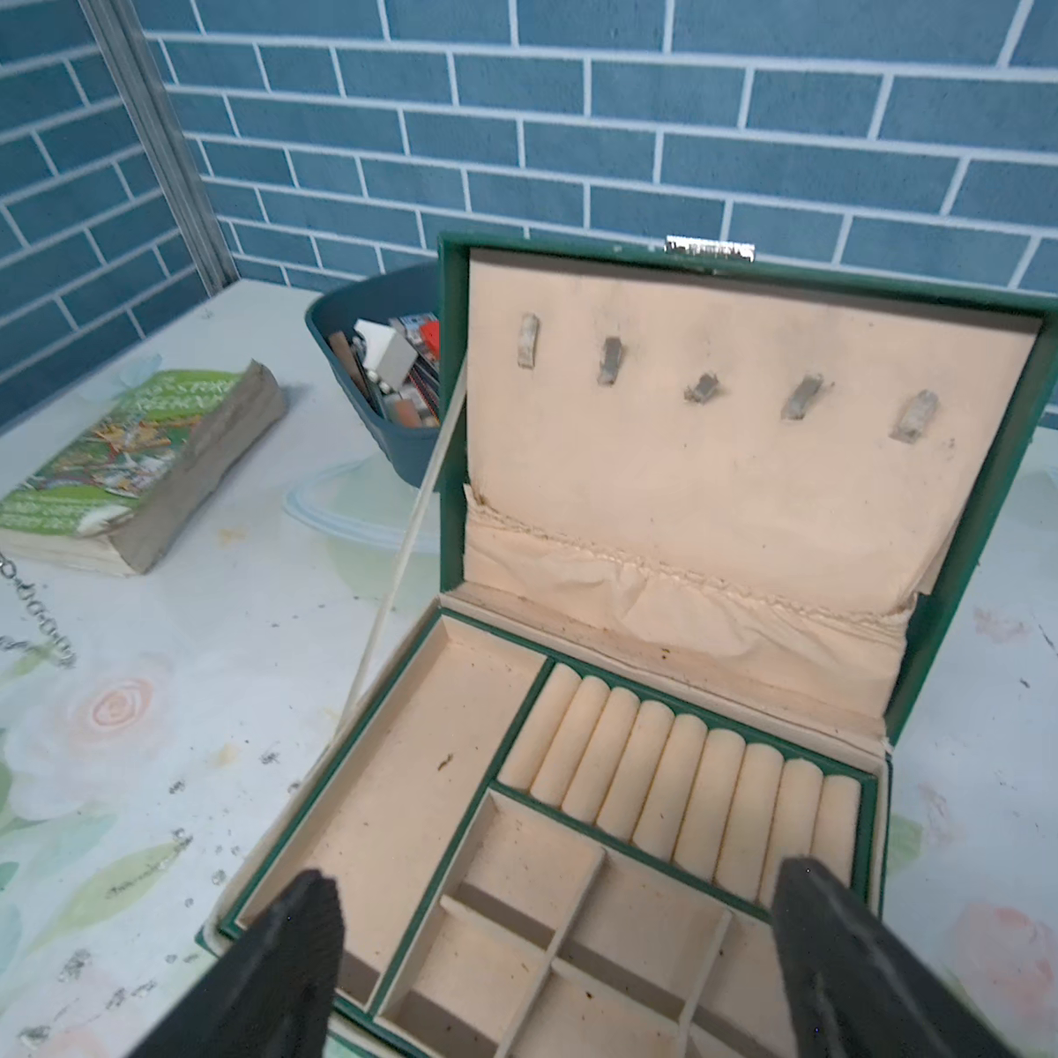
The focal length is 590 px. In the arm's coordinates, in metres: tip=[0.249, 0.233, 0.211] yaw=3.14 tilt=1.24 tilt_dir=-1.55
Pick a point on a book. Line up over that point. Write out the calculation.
Book: at (102, 509)
Going straight down, the gripper lands at: (569, 1041)
Gap right in the image ~ -0.310 m
Gap up in the image ~ 0.268 m
Image right, in the arm's axes = (cos(yaw), sin(yaw)) = (cos(3.14), sin(3.14)) = (-1.000, 0.002)
Image up, in the arm's axes = (-sin(yaw), cos(yaw)) = (-0.002, -1.000)
Move = gap right * image right + gap up * image up = -0.310 * (-1.000, 0.002) + 0.268 * (-0.002, -1.000) = (0.309, -0.269) m
Goal = tip + move = (0.249, 0.233) + (0.309, -0.269) = (0.558, -0.036) m
Distance to move = sqrt(0.309**2 + (-0.269)**2) = 0.410 m
Already lined up (within 0.02 m)? 0.410 >= 0.02, so no
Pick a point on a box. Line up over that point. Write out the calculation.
Box: at (719, 497)
Going straight down, the gripper lands at: (569, 1041)
Gap right in the image ~ 0.075 m
Gap up in the image ~ 0.175 m
Image right, in the arm's axes = (cos(yaw), sin(yaw)) = (cos(3.14), sin(3.14)) = (-1.000, 0.002)
Image up, in the arm's axes = (-sin(yaw), cos(yaw)) = (-0.002, -1.000)
Move = gap right * image right + gap up * image up = 0.075 * (-1.000, 0.002) + 0.175 * (-0.002, -1.000) = (-0.075, -0.175) m
Goal = tip + move = (0.249, 0.233) + (-0.075, -0.175) = (0.174, 0.058) m
Distance to move = sqrt((-0.075)**2 + (-0.175)**2) = 0.190 m
Already lined up (within 0.02 m)? 0.190 >= 0.02, so no
